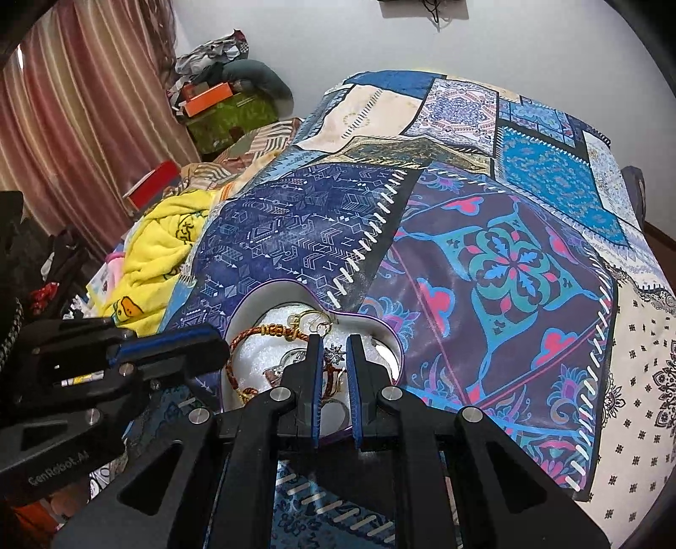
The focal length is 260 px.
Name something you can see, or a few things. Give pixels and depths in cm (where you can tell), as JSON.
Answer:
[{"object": "patchwork bedspread", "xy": [499, 262], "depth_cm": 15.2}, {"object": "heart-shaped box", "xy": [382, 336], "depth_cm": 13.5}, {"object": "red-and-gold braided cord", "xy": [242, 336]}, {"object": "small silver star-shaped charm", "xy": [334, 354], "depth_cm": 13.7}]

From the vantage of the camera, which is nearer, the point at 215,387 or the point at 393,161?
the point at 215,387

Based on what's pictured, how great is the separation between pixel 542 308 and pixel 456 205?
0.105 metres

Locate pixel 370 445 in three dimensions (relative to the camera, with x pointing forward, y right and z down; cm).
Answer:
(6.7, 1.2, 5.0)

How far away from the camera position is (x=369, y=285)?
0.592 ft

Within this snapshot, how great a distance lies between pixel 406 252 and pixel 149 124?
1.921 m

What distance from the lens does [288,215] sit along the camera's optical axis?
24.0 centimetres

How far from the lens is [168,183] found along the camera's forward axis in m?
0.987

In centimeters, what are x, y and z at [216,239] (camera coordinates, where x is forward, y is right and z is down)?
(26.4, -12.3, -4.4)

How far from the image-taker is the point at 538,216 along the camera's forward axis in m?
0.174

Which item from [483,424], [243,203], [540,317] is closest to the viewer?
[483,424]

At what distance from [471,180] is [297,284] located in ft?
0.623

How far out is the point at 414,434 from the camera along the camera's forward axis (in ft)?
0.198

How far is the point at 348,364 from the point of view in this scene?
0.341 ft

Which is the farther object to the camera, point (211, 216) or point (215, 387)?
point (211, 216)

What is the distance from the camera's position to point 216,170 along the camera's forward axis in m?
0.809

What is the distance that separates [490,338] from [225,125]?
1601 mm

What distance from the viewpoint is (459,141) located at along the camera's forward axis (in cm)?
36.6
